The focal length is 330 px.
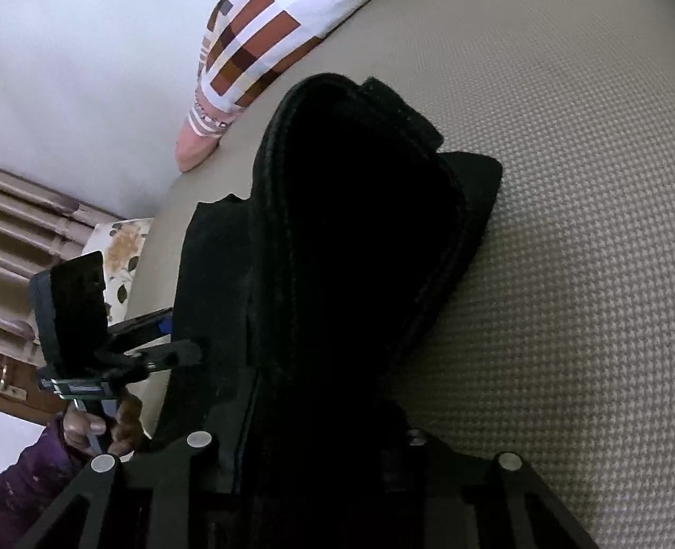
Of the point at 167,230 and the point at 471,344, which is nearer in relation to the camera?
the point at 471,344

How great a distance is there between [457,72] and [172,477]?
236 millimetres

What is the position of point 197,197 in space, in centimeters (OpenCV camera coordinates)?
(-24.7, -14.0, 53.3)

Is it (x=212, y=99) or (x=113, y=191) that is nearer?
(x=212, y=99)

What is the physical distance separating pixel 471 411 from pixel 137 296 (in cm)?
80.6

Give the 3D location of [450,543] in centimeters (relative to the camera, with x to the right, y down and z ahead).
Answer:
(2.4, 5.1, 4.4)

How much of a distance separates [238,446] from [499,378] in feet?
0.310

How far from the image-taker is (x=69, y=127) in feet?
2.318

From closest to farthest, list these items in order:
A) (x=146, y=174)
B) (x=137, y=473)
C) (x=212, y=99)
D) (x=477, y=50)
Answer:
1. (x=137, y=473)
2. (x=477, y=50)
3. (x=212, y=99)
4. (x=146, y=174)

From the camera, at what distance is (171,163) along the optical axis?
92.3 cm

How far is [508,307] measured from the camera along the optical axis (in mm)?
115

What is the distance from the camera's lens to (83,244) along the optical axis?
41.18 inches

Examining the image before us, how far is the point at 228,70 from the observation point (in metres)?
0.407

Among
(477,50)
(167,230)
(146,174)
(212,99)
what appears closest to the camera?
(477,50)

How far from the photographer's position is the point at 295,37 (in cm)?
35.8

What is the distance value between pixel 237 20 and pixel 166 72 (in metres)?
0.374

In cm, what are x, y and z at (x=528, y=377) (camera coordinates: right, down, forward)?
(7.1, 3.6, 10.1)

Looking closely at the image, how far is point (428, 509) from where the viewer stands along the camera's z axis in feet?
0.180

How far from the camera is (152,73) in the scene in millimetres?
602

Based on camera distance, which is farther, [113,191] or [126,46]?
[113,191]

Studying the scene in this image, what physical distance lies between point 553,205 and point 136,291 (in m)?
0.860

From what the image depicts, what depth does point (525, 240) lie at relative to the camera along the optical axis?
117mm

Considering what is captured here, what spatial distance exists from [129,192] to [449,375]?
4.321 feet
